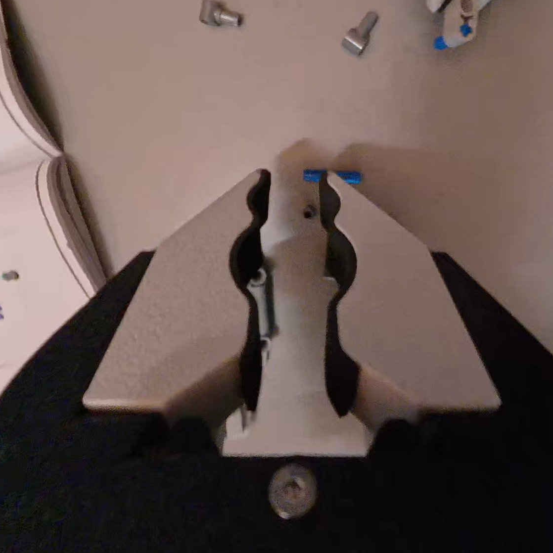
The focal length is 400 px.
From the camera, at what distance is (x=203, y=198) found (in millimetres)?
177

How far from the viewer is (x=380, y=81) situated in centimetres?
15.0

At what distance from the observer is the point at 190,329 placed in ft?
0.262

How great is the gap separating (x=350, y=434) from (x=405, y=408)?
0.148m

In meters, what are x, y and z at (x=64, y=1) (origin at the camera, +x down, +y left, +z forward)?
(-0.118, 0.090, 0.158)

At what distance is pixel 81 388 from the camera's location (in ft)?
0.233

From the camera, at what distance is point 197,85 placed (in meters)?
0.162

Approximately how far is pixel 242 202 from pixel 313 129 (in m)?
0.067

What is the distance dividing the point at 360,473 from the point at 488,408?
2.5 cm

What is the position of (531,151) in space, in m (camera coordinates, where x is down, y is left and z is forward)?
(-0.051, -0.104, 0.150)

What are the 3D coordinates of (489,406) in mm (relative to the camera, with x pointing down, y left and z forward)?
(20, -34, 66)

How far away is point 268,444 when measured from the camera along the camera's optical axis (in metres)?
0.213

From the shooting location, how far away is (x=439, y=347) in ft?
0.244

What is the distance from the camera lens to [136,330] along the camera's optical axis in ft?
0.262

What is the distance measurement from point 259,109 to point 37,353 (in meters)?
0.125

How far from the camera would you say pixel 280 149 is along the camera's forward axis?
165 millimetres
